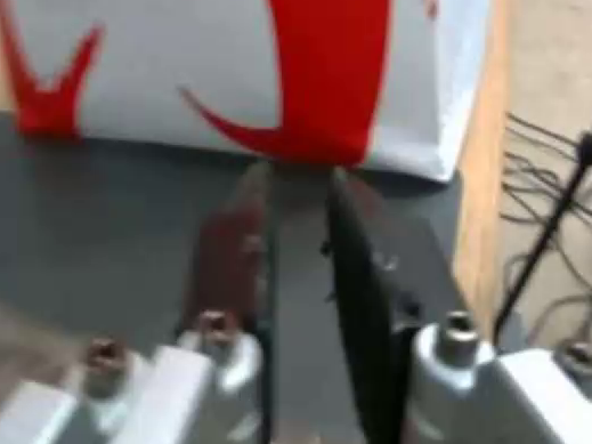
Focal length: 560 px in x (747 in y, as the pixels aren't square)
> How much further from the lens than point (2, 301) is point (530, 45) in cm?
about 210.5 centimetres
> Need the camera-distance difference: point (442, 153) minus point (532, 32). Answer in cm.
about -216.6 centimetres
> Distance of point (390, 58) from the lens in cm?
about 25.0 centimetres
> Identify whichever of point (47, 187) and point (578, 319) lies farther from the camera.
point (578, 319)
